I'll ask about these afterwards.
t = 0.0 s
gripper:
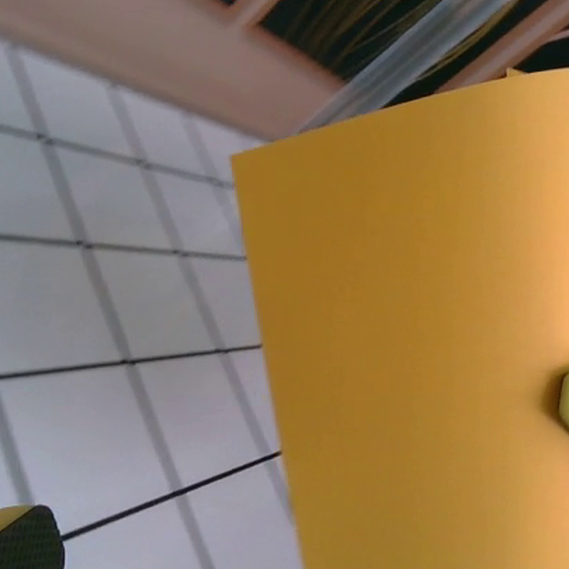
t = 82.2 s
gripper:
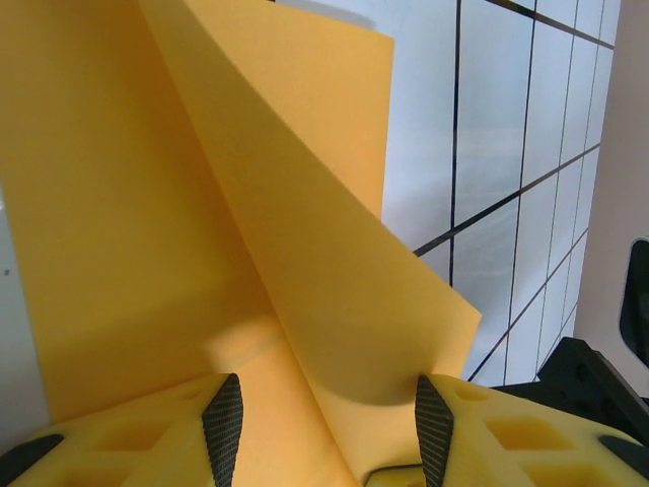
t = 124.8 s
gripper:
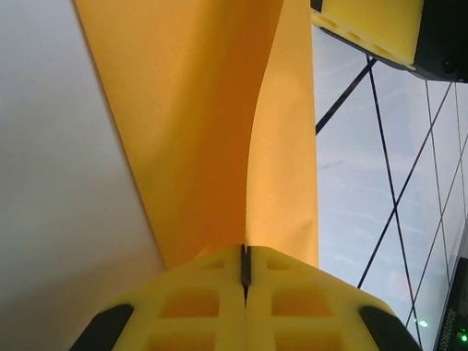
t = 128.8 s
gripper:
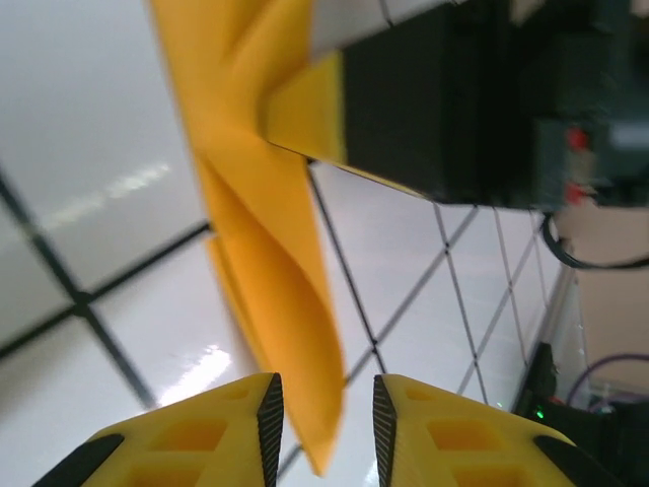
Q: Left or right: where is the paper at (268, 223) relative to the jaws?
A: Left.
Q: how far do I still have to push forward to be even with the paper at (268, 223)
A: 6.6 cm.
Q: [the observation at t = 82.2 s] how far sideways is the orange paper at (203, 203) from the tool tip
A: Left: 2.7 cm.
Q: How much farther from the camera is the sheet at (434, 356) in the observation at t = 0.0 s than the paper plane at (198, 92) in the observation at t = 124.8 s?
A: 7.7 cm.
